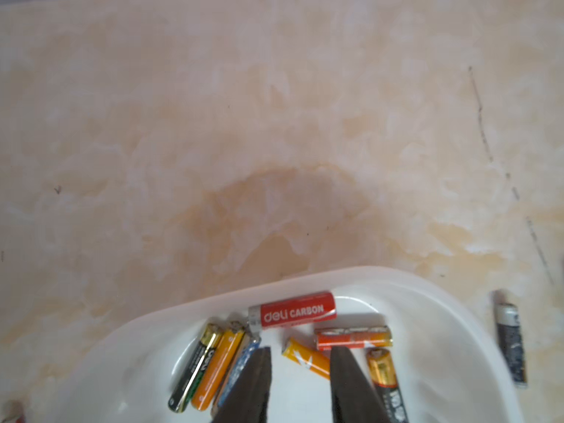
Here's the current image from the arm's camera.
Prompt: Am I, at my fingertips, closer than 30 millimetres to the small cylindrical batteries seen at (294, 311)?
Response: no

